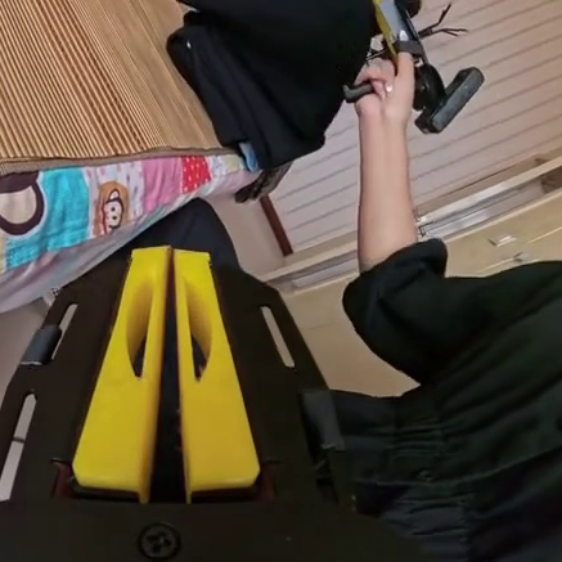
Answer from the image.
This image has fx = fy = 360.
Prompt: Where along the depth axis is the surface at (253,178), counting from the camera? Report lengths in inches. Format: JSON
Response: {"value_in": 45.1}

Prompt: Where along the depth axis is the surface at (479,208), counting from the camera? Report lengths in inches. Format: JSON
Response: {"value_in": 81.8}

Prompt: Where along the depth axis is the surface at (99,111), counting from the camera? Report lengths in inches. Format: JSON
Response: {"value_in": 17.2}

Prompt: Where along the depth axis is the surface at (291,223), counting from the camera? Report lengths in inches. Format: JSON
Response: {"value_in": 137.7}

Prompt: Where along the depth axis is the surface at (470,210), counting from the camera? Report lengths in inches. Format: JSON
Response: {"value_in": 82.8}

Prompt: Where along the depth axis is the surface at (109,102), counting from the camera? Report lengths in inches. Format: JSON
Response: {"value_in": 18.2}

